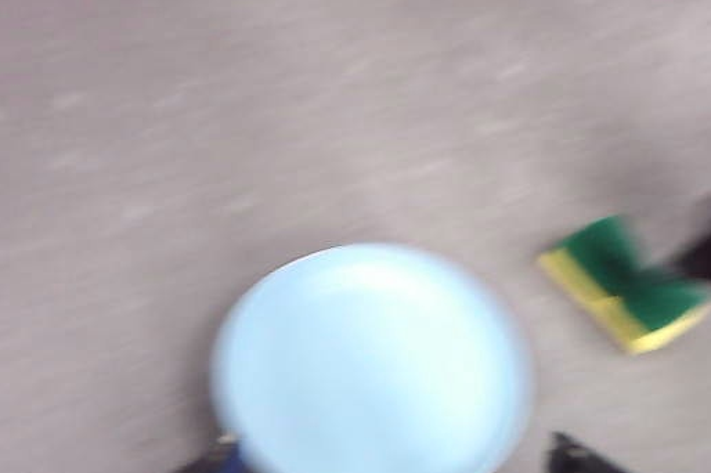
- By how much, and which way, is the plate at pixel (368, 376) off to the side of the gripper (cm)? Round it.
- That's 2 cm left.
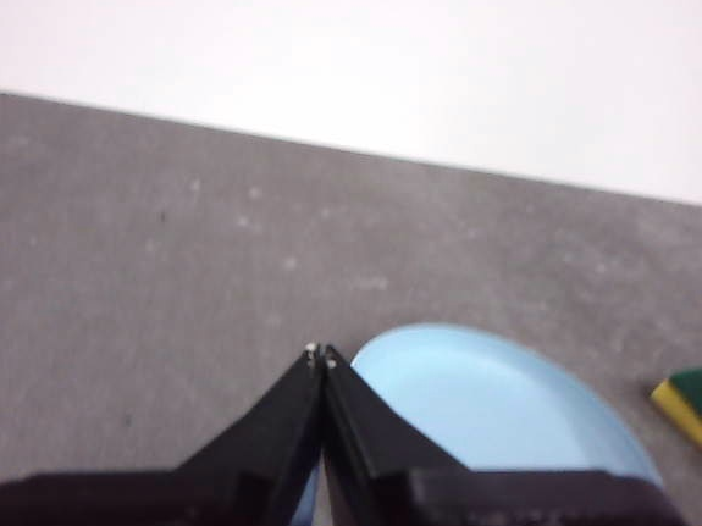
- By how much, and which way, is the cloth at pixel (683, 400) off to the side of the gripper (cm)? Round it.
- That's 28 cm right.
